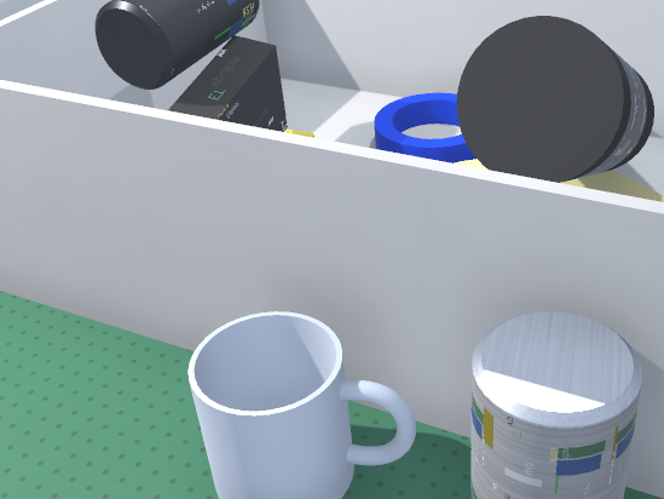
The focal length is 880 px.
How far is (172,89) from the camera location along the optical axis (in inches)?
31.17

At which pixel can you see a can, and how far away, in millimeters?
(177,17), 619 millimeters

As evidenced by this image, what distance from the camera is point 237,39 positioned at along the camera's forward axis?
2.257 feet

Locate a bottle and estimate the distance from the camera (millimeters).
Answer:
(552, 102), 454 millimeters

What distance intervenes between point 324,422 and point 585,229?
156 mm

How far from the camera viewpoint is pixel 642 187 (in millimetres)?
650

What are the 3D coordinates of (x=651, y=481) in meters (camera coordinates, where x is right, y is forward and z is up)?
(0.165, 0.444, -0.120)

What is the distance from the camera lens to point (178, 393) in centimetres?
54.7

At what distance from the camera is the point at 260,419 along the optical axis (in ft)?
1.351

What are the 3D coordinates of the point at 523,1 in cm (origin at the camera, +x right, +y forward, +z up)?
(16.5, 75.1, 21.3)

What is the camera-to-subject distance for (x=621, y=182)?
2.169 feet

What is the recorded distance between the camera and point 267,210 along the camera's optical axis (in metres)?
0.474

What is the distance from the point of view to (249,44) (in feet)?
2.240

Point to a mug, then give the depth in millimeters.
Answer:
[292,441], 423 millimeters

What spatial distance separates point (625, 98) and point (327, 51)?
47.3 cm
